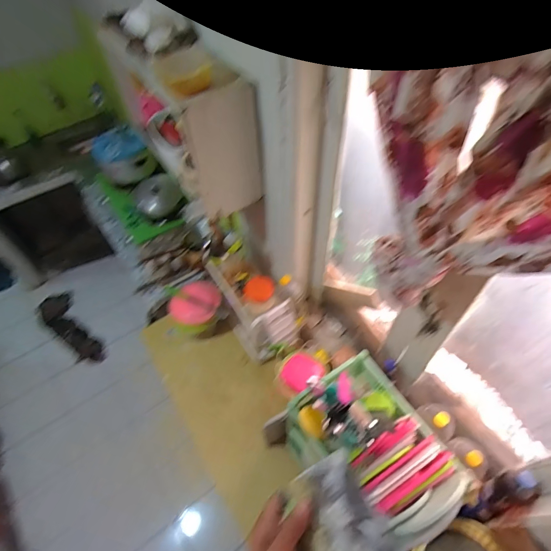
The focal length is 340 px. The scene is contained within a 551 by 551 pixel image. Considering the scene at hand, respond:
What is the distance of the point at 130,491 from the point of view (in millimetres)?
2039

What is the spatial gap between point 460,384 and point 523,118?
1.754 m

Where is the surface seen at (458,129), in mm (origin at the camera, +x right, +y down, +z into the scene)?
(253, -203, 476)

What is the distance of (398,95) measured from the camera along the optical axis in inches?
20.38

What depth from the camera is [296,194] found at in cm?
102.4

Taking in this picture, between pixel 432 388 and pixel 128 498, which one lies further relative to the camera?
pixel 128 498

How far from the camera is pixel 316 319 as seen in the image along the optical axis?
1.474 m

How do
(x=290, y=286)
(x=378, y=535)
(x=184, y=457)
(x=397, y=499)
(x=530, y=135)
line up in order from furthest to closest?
(x=184, y=457) > (x=290, y=286) > (x=397, y=499) > (x=530, y=135) > (x=378, y=535)

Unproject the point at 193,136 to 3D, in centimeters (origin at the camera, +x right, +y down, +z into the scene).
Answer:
(-20.9, -35.4, 87.7)

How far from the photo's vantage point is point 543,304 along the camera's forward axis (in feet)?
2.045

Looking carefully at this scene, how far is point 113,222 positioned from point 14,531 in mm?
1766

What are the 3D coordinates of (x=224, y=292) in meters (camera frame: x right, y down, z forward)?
(-0.215, 0.072, 1.457)

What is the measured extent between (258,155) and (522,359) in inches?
33.91

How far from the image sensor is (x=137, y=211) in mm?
1763

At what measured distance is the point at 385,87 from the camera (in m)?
0.529

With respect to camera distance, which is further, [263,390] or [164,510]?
[164,510]

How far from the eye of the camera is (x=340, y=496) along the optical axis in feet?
1.284

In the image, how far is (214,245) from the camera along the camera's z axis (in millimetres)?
1241

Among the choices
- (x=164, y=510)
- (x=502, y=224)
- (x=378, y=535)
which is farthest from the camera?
(x=164, y=510)

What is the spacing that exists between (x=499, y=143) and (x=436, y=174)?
0.421 feet

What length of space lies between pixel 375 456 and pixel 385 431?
5.7 centimetres

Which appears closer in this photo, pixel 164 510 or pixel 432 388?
pixel 432 388

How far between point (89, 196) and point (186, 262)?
4.249 ft
